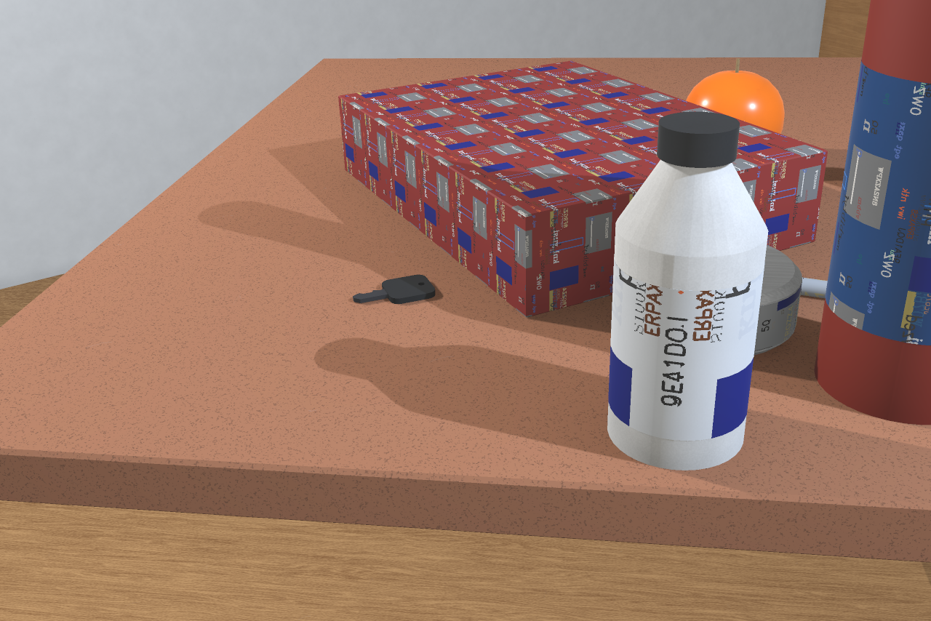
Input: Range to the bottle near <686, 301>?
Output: 36.7 centimeters
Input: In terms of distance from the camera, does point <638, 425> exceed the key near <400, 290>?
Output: no
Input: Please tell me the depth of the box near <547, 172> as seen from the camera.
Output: 56.1 centimeters
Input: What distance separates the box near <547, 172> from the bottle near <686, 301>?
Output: 21.2 centimeters
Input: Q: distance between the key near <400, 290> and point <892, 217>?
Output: 26.9 centimeters
